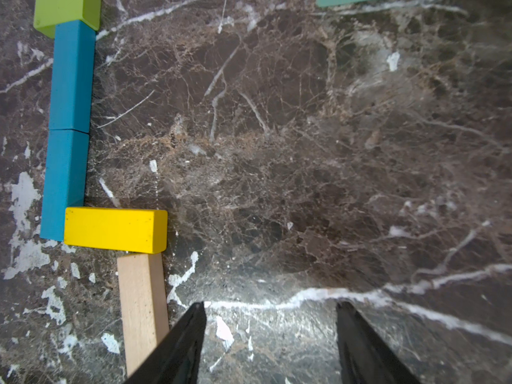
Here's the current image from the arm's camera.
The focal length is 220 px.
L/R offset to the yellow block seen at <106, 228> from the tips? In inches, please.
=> 5.1 inches to the left
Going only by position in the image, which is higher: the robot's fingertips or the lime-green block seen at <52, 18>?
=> The lime-green block seen at <52, 18>
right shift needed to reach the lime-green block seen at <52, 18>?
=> Nope
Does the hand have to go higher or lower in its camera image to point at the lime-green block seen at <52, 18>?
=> Up
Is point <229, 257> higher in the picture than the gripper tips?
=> Yep
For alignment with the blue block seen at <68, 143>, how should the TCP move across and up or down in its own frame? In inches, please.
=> 6.8 inches to the left, then 1.6 inches up
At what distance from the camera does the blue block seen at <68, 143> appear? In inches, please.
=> 7.2 inches
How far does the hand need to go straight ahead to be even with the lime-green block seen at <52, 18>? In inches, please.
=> 6.8 inches
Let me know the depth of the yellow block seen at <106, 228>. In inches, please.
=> 6.7 inches
